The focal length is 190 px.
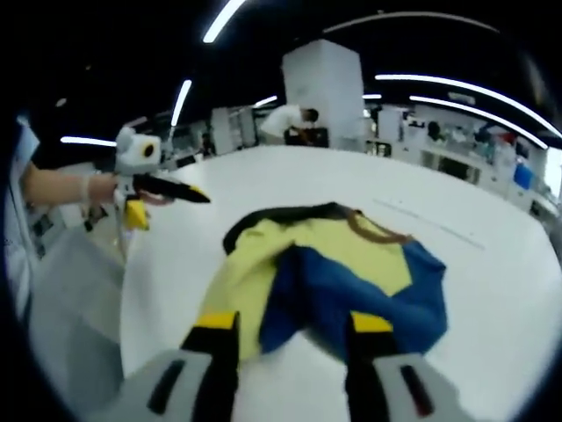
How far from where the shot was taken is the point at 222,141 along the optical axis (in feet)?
16.848

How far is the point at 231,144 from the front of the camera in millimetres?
5262

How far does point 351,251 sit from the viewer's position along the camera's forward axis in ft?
0.871

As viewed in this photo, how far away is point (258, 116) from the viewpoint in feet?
16.602

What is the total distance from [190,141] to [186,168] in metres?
4.620

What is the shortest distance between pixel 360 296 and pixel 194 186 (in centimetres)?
31.4

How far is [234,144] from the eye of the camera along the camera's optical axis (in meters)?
5.294

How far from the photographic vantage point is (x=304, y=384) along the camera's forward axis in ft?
0.389

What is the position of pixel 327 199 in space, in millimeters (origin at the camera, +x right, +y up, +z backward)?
(95, 70, -452)

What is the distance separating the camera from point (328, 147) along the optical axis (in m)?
2.584

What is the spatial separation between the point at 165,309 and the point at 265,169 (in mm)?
718

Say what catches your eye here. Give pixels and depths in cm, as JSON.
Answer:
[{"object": "garment", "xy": [338, 278], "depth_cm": 16.1}]

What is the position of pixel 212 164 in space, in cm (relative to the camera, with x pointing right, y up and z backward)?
(-55.0, 44.4, -118.1)

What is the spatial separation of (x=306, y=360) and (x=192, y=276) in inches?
8.06

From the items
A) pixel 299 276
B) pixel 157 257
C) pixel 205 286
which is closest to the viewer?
pixel 299 276

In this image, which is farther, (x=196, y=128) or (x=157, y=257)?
(x=196, y=128)

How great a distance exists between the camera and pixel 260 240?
21.9 cm

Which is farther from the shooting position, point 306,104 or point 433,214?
point 306,104
